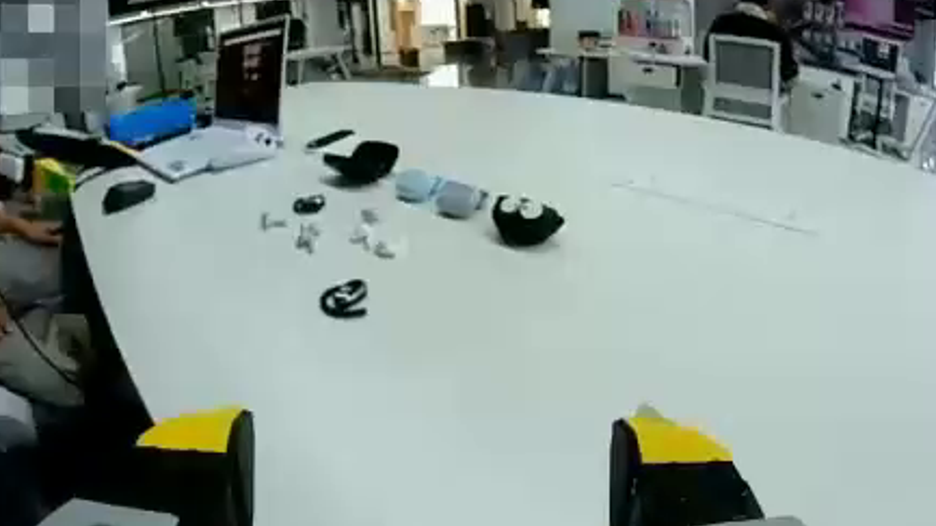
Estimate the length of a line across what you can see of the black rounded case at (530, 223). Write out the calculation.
Real size ≈ 6.4 cm
Edge pixels: (494, 219), (559, 227)
Size in the image = √((559 − 494)² + (227 − 219)²) = 65 px
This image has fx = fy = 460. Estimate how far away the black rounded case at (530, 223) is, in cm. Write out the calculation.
Depth = focal length × real size ÷ size in the image = 460 × 6.4 ÷ 65 = 45.3 cm
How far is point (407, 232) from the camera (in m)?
0.49
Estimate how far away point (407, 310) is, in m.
0.35
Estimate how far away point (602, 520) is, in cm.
17.5
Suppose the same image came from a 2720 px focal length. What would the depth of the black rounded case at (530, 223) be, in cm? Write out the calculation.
Depth = focal length × real size ÷ size in the image = 2720 × 6.4 ÷ 65 = 267.8 cm
